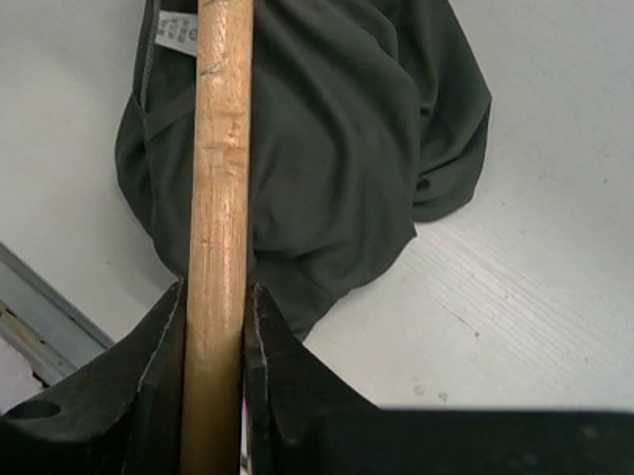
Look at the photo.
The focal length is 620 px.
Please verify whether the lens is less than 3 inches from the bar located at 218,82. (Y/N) N
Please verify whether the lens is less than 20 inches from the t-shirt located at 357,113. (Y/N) Y
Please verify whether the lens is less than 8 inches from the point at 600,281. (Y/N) N
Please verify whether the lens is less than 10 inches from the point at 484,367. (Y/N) N
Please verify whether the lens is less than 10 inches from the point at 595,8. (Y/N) N
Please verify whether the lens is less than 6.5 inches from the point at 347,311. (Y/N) N
